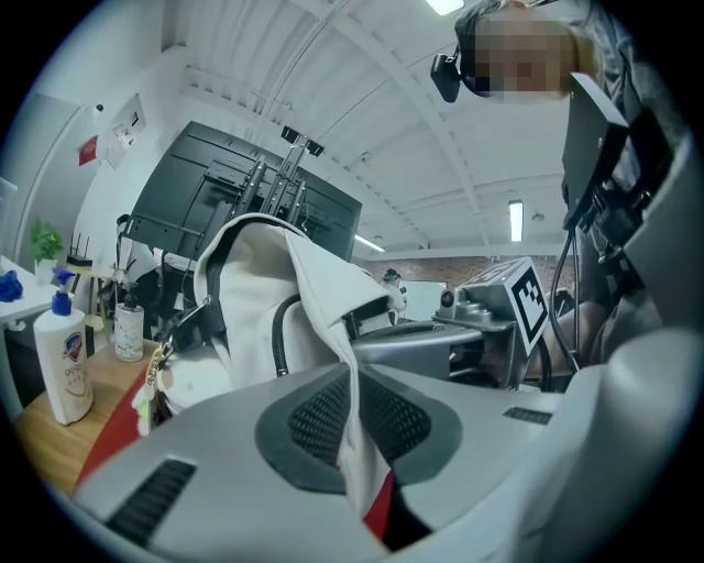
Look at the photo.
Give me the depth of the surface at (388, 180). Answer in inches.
98.9in.
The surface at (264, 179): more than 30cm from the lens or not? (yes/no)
Yes.
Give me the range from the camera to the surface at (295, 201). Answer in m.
0.704m.
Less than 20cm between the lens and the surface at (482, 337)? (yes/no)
Yes.
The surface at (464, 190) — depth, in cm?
197.2cm.
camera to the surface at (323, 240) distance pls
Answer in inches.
36.9in.
